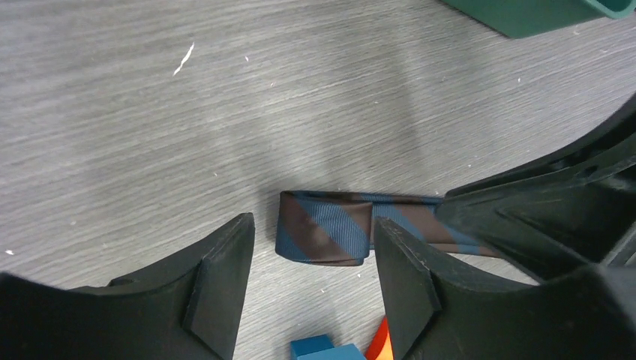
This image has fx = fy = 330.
- fingertips to the green divided tray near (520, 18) along approach axis (m): 0.193
- TCP to the fabric near (325, 219) along tool axis (m): 0.043
- the green divided tray L/R of the gripper: right
